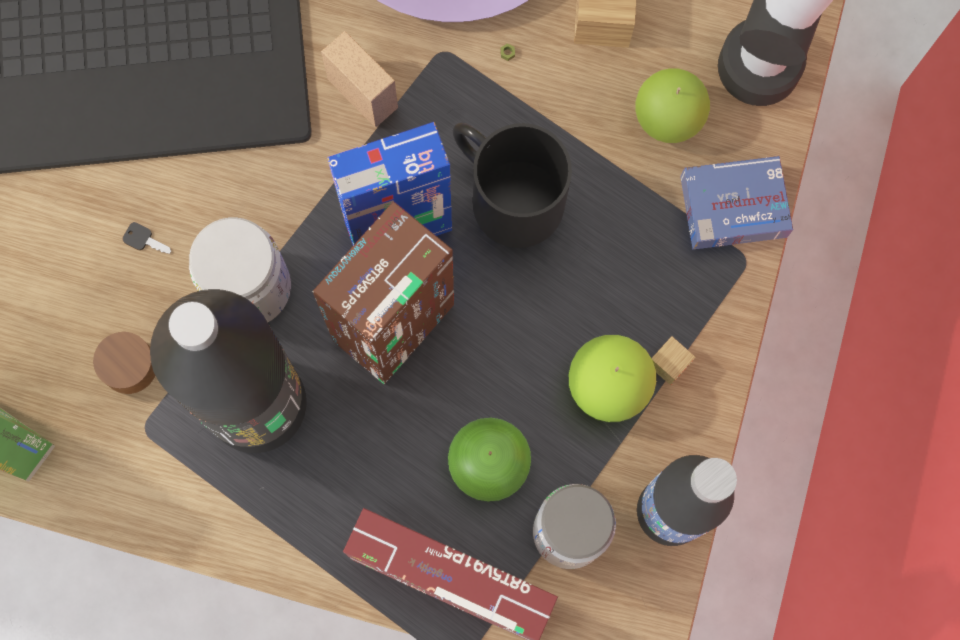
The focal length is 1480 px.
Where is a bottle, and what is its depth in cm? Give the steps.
Pixel: (687, 499)
Opposite edges: (661, 472), (715, 527)
Apparent size = sqrt((715 - 661)**2 + (527 - 472)**2) = 77 px
Actual size ~ 5.8 cm
Distance = focal length * actual size / apparent size = 1480 * 5.8 / 77 = 111.5 cm
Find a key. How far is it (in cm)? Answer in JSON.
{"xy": [142, 238], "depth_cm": 131.8}
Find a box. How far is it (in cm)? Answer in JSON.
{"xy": [387, 292], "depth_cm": 112.4}
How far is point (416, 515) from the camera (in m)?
1.268
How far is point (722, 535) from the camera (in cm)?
199.6
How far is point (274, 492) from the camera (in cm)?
127.1
